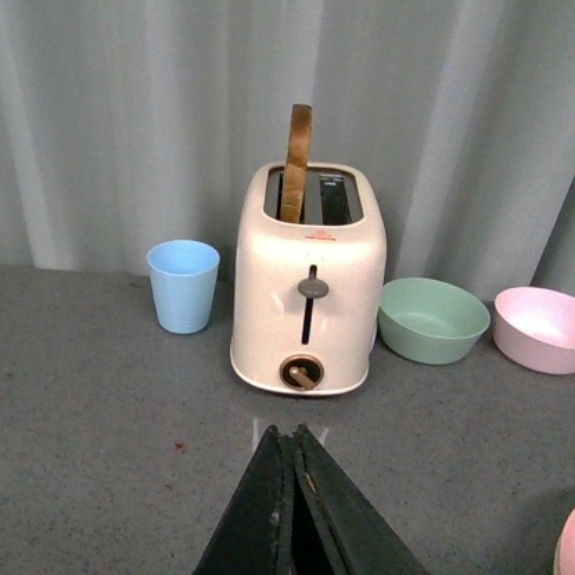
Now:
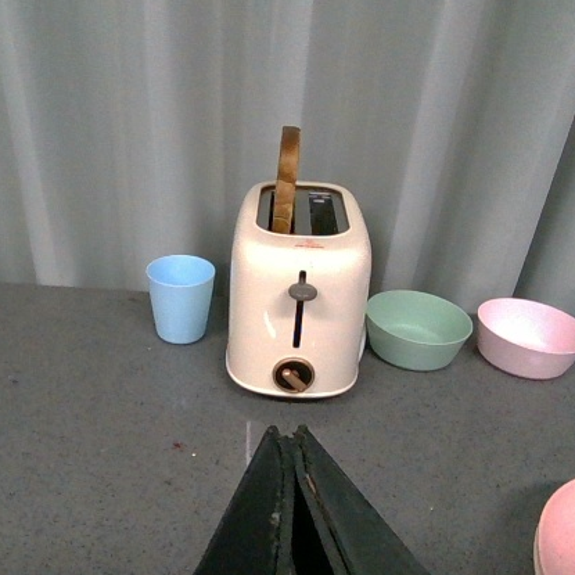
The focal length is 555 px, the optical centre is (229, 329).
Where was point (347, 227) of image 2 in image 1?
[360, 216]
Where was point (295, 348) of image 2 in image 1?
[304, 345]
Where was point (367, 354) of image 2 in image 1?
[378, 345]
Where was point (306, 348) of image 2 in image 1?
[315, 345]
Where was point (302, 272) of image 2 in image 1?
[313, 266]
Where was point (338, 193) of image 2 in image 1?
[351, 175]
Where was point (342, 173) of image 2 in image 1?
[355, 157]
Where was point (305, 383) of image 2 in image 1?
[313, 380]
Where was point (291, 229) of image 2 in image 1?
[301, 217]
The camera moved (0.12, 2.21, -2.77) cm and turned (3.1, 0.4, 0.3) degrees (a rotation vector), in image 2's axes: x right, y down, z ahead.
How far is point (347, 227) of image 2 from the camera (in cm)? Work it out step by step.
Match in image 1: (360, 216)
Lens distortion: small
Without the rotation = (360, 216) rotated by (-3.1, -0.4, -0.3) degrees = (354, 246)
Parallax in y = 246 - 227 = 19 px
Pixels from centre = 246 - 329 = -83 px
Depth = (focal length * move down - pixels from centre * move ahead) / parallax = (555 * 2.21 - (-83) * (-2.77)) / 19 = (1226.55 - 229.91) / 19 = 996.64 / 19 = 52.5 cm
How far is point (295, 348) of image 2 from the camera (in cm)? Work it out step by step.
Match in image 1: (304, 345)
Lens distortion: small
Without the rotation = (304, 345) rotated by (-3.1, -0.4, -0.3) degrees = (300, 375)
Parallax in y = 375 - 348 = 27 px
Pixels from centre = 375 - 329 = 46 px
Depth = (focal length * move down - pixels from centre * move ahead) / parallax = (555 * 2.21 - 46 * (-2.77)) / 27 = (1226.55 - (-127.42)) / 27 = 1353.97 / 27 = 50.1 cm
